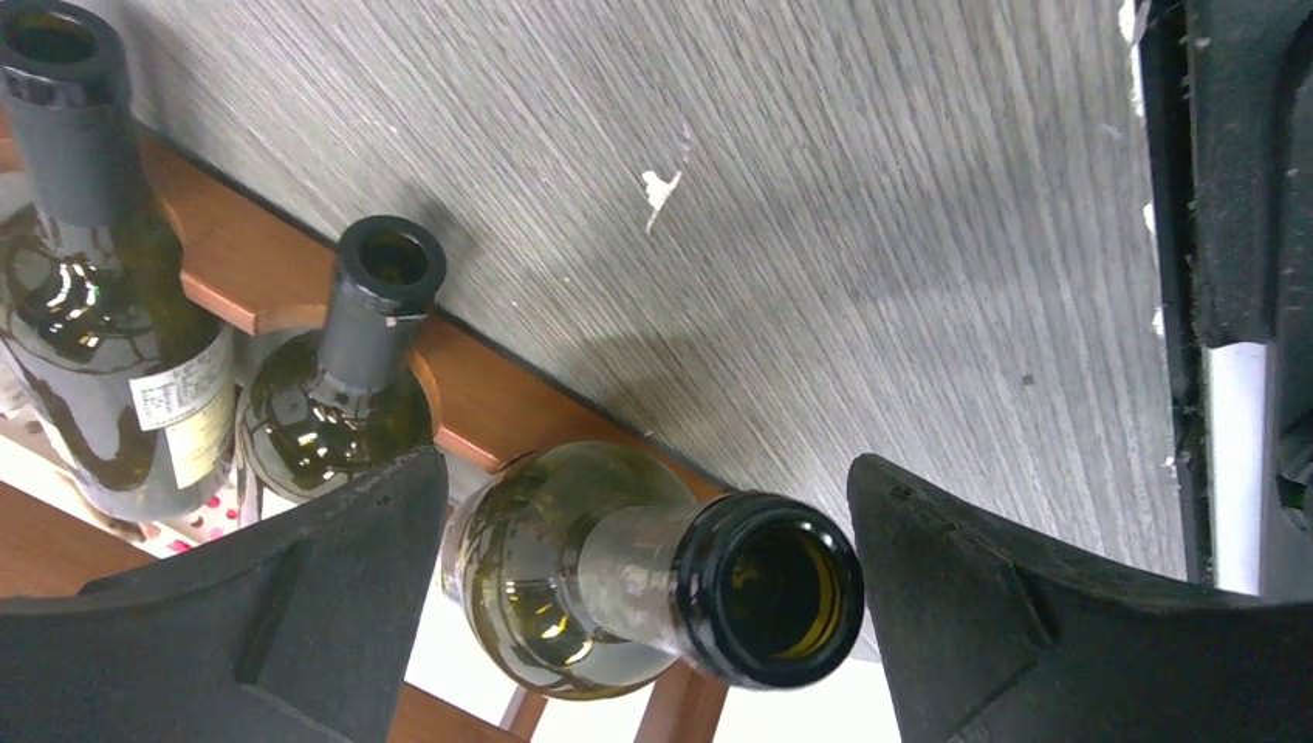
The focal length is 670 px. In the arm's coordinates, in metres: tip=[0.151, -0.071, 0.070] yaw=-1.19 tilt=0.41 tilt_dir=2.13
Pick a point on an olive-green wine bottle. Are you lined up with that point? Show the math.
Olive-green wine bottle: pixel (613, 576)
Going straight down, the gripper lands at: (645, 456)
Offset right in the image ≈ 0.005 m, after correcting for the viewing angle (in raw pixels, the point is left of the landing spot)
Offset up in the image ≈ -0.001 m
Image right, in the arm's axes = (cos(yaw), sin(yaw)) = (cos(-1.19), sin(-1.19)) = (0.372, -0.928)
Image up, in the arm's axes = (-sin(yaw), cos(yaw)) = (0.928, 0.372)
Move = offset right * image right + offset up * image up = 0.005 * (0.372, -0.928) + (-0.001) * (0.928, 0.372) = (0.001, -0.005) m
Target = tip + move = (0.151, -0.071) + (0.001, -0.005) = (0.152, -0.076) m
Length of the move = sqrt(0.001^2 + (-0.005)^2) = 0.005 m
Lined up (within 0.02 m)? 0.005 < 0.02, so yes
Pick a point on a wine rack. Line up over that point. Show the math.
Wine rack: pixel (257, 267)
Going straight down, the gripper lands at: (645, 456)
Offset right in the image ≈ -0.157 m
Offset up in the image ≈ -0.030 m, after correcting for the viewing angle (in raw pixels, the point is above the landing spot)
Image right, in the arm's axes = (cos(yaw), sin(yaw)) = (cos(-1.19), sin(-1.19)) = (0.372, -0.928)
Image up, in the arm's axes = (-sin(yaw), cos(yaw)) = (0.928, 0.372)
Move = offset right * image right + offset up * image up = -0.157 * (0.372, -0.928) + (-0.030) * (0.928, 0.372) = (-0.086, 0.135) m
Target = tip + move = (0.151, -0.071) + (-0.086, 0.135) = (0.065, 0.064) m
Length of the move = sqrt((-0.086)^2 + 0.135^2) = 0.160 m
Lined up already (within 0.02 m)? 0.160 >= 0.02, so no
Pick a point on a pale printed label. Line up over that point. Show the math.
Pale printed label: pixel (175, 393)
Going straight down, the gripper lands at: (645, 456)
Offset right in the image ≈ -0.206 m
Offset up in the image ≈ -0.089 m, after correcting for the viewing angle (in raw pixels, the point is above the landing spot)
Image right, in the arm's axes = (cos(yaw), sin(yaw)) = (cos(-1.19), sin(-1.19)) = (0.372, -0.928)
Image up, in the arm's axes = (-sin(yaw), cos(yaw)) = (0.928, 0.372)
Move = offset right * image right + offset up * image up = -0.206 * (0.372, -0.928) + (-0.089) * (0.928, 0.372) = (-0.159, 0.158) m
Target = tip + move = (0.151, -0.071) + (-0.159, 0.158) = (-0.008, 0.087) m
Length of the move = sqrt((-0.159)^2 + 0.158^2) = 0.224 m
Lined up already (within 0.02 m)? 0.224 >= 0.02, so no
